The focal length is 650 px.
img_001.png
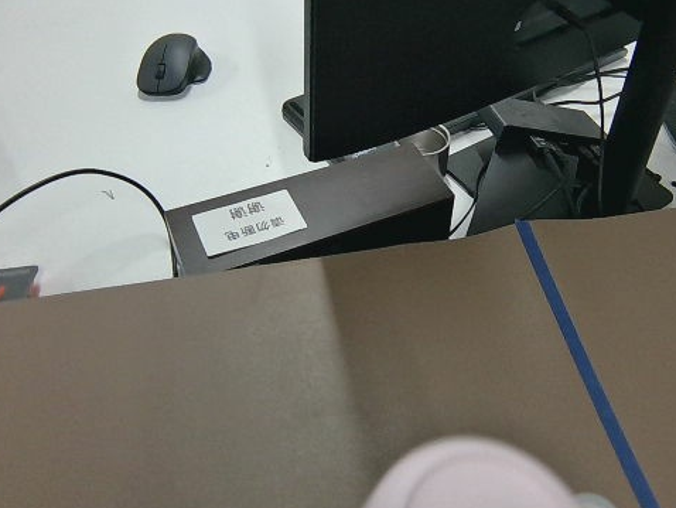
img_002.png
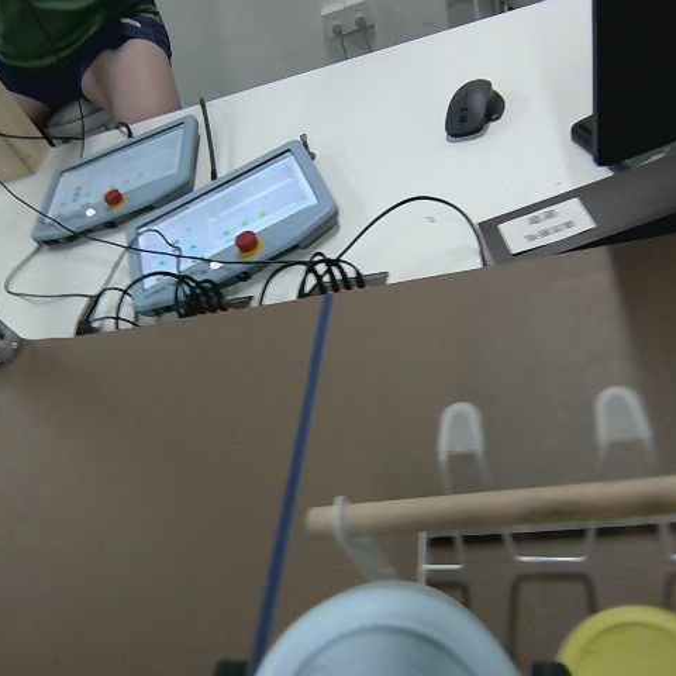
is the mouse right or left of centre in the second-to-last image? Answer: left
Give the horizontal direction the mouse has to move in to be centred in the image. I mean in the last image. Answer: left
